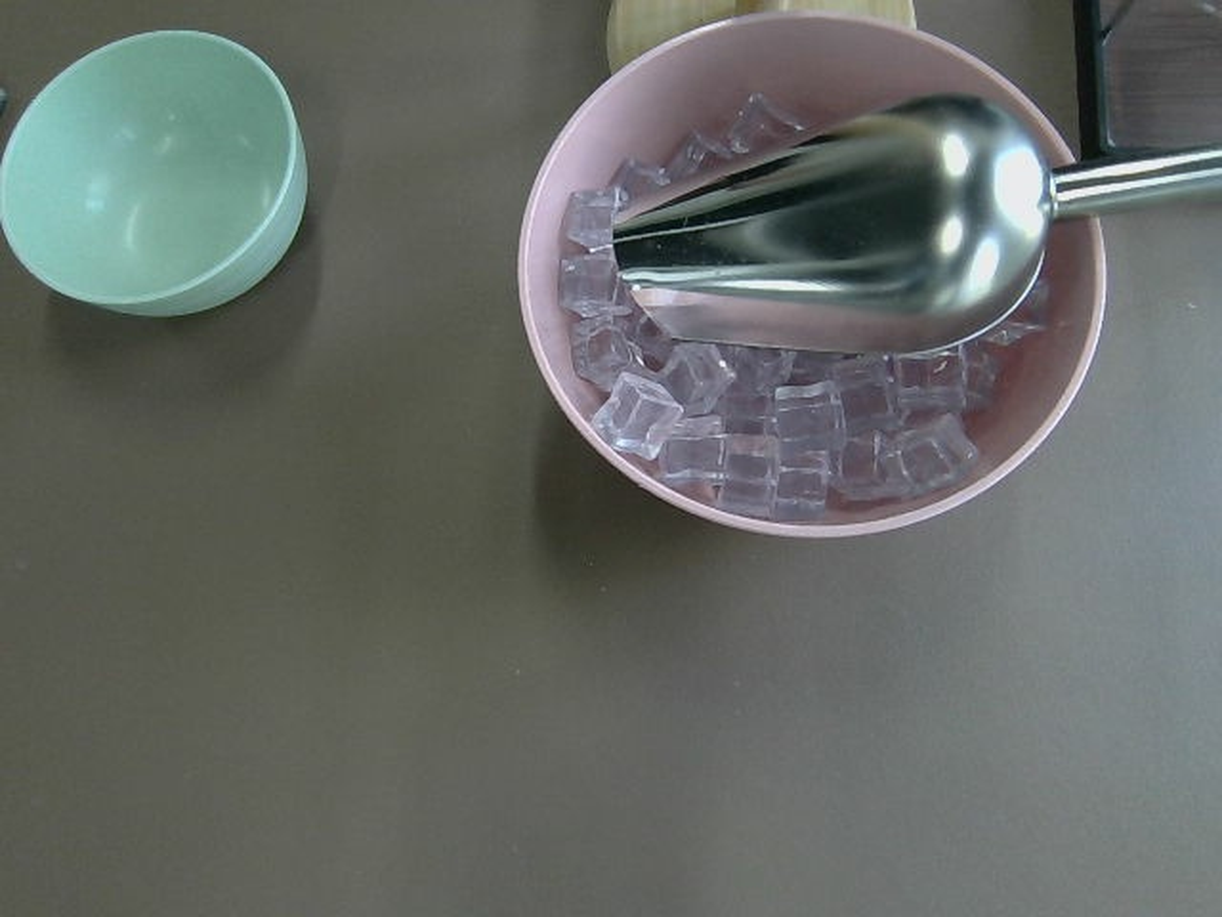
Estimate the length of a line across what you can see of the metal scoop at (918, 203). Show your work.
Actual span ≈ 8.1 cm
Edges: (885, 111), (966, 337)
Apparent span = √((966 - 885)² + (337 - 111)²) = 240 px
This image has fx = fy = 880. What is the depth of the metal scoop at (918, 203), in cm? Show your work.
Depth = focal length · actual span / apparent span = 880 · 8.1 / 240 = 29.7 cm
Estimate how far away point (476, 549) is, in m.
0.383
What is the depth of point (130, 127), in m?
0.418
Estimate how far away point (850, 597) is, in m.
0.366
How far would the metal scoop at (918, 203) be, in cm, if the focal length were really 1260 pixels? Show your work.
Depth = focal length · actual span / apparent span = 1260 · 8.1 / 240 = 42.5 cm
